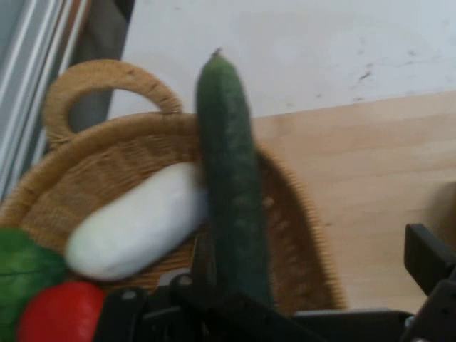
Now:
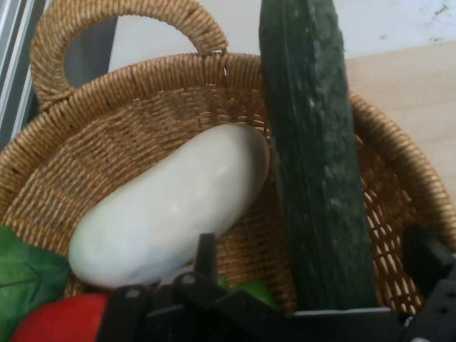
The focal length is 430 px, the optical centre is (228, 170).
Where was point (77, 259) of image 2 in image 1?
[70, 257]
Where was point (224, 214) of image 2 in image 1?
[176, 227]
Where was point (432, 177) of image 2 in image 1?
[308, 207]
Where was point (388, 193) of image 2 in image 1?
[288, 216]
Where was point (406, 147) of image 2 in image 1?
[294, 185]
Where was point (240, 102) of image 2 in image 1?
[195, 145]
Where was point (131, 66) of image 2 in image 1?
[114, 120]
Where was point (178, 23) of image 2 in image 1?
[145, 93]
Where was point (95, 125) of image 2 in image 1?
[89, 159]
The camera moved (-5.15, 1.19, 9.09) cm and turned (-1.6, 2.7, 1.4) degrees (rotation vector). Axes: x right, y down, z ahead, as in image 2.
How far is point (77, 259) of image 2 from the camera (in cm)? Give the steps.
In image 1: (70, 257)
Lens distortion: small
Corrected for the turn = (70, 257) rotated by (1.6, -2.7, -1.4) degrees = (50, 250)
Shift in x = 50 - 77 = -27 px
Pixels from centre = 50 - 228 = -178 px
Depth = (focal length * move right - pixels from centre * move ahead) / shift = (430 * (-5.15) - (-178) * 9.09) / (-27) = (-2214.5 - (-1618.02)) / (-27) = -596.48 / (-27) = 22.1 cm
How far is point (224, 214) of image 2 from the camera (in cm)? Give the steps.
In image 1: (176, 227)
Lens distortion: small
Corrected for the turn = (176, 227) rotated by (1.6, -2.7, -1.4) degrees = (157, 217)
Shift in x = 157 - 224 = -67 px
Pixels from centre = 157 - 228 = -71 px
Depth = (focal length * move right - pixels from centre * move ahead) / shift = (430 * (-5.15) - (-71) * 9.09) / (-67) = (-2214.5 - (-645.39)) / (-67) = -1569.11 / (-67) = 23.4 cm
